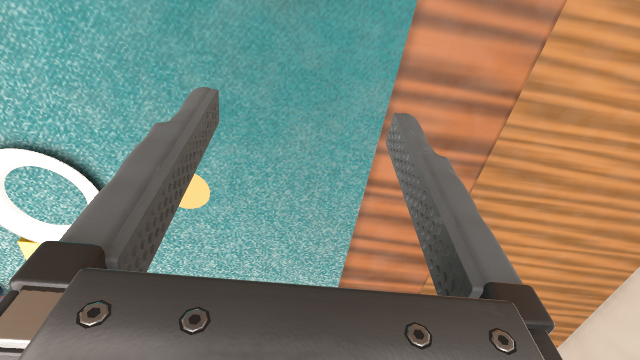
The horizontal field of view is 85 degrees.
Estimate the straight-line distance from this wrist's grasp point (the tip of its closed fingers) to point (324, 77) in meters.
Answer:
0.265

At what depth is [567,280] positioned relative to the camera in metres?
1.056

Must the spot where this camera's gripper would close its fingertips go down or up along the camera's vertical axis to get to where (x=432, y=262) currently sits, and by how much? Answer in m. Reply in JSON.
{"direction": "down", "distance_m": 0.055}

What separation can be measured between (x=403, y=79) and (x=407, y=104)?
34mm

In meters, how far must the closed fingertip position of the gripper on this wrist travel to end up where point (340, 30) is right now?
0.258

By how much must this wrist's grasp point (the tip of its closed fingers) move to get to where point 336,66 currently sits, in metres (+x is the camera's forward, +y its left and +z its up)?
(0.241, -0.026, 0.103)

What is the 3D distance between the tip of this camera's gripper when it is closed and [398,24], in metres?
0.273

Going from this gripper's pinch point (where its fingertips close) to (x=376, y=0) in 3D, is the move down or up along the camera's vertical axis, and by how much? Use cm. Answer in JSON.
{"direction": "up", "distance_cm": 15.9}

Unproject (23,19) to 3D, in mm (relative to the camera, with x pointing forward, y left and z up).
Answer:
(372, 316, 171)

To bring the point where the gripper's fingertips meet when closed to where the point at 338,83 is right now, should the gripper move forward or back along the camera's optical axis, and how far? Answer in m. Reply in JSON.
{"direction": "forward", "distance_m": 0.253}

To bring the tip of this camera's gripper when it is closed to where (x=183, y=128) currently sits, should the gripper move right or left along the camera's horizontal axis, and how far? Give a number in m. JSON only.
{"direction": "left", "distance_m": 0.041}

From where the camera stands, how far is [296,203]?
1.725ft

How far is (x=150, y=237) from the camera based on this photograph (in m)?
0.092

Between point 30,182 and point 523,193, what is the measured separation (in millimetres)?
979

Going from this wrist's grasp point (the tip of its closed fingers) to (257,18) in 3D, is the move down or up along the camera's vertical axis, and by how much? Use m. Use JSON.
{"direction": "up", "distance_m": 0.144}

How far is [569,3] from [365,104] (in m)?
0.469

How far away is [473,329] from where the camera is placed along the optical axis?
6.2 centimetres

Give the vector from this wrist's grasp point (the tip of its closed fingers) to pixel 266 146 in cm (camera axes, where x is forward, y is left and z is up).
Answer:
(30.2, 6.5, 1.5)

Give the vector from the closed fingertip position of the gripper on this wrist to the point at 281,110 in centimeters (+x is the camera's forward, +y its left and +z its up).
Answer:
(27.2, 4.2, 5.7)

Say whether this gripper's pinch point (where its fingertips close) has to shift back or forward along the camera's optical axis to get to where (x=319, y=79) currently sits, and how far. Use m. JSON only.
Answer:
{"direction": "forward", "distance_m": 0.250}
